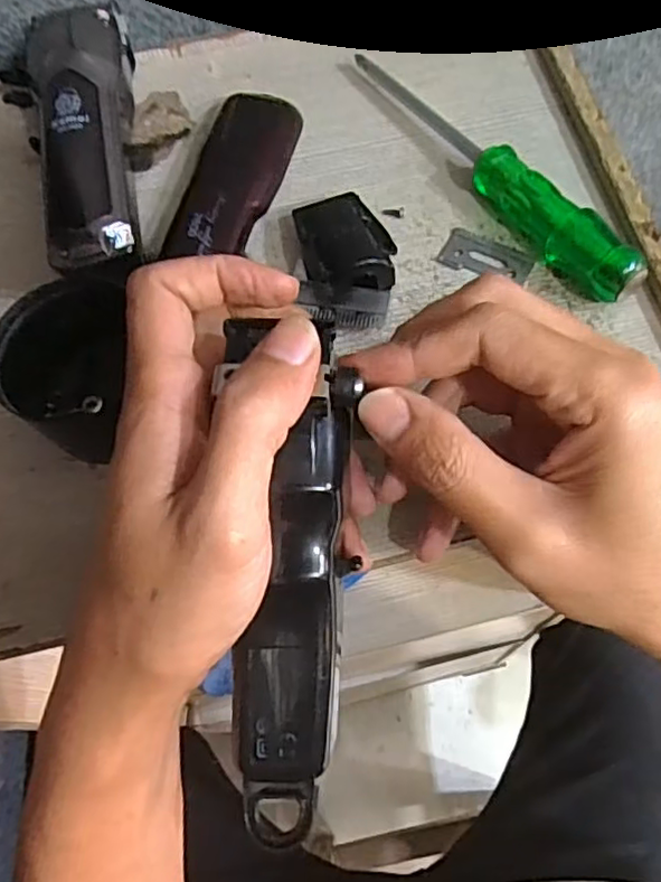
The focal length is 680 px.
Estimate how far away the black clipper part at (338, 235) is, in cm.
30.7
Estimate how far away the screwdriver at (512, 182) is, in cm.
32.1
